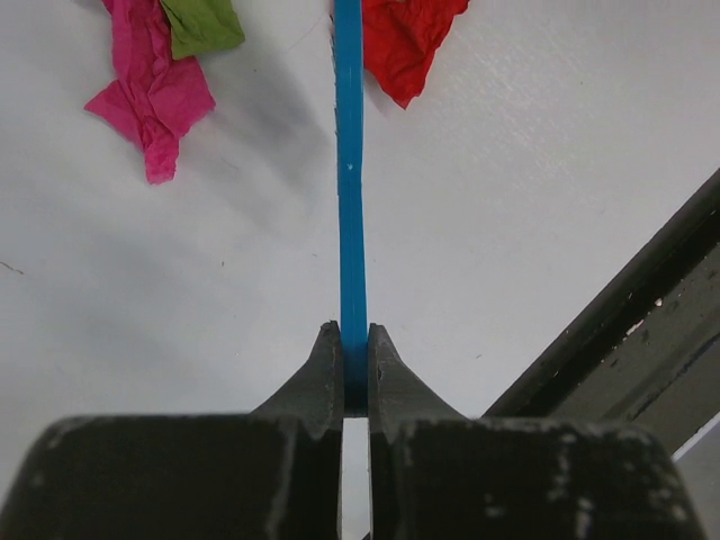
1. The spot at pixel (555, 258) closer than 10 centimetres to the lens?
No.
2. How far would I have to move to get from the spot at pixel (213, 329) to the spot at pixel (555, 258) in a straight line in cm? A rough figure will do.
23
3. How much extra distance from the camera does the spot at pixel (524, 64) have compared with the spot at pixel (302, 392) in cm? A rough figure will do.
17
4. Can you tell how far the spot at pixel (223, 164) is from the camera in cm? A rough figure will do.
25
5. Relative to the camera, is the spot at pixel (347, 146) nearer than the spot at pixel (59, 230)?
Yes.
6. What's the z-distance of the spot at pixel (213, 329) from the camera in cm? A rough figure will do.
28
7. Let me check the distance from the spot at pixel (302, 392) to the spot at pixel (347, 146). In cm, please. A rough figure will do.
8
